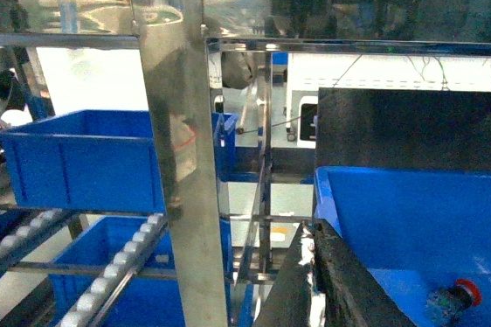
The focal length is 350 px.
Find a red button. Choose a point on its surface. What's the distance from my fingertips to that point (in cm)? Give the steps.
Where the fingertips would meet: pixel (310, 232), depth ≈ 10.0 cm
Red button: pixel (453, 301), depth ≈ 45.9 cm
Ahead = object depth - fingertip depth = 45.9 - 10.0 = 35.9 cm
Right of the fingertips ≈ 21.9 cm
Down from the fingertips ≈ 17.2 cm
Distance = √(ahead² + right² + down²) = √(35.9² + 21.9² + 17.2²) = 45.4 cm
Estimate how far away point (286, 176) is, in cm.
104.7
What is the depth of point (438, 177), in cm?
49.9
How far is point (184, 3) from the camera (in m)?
0.17
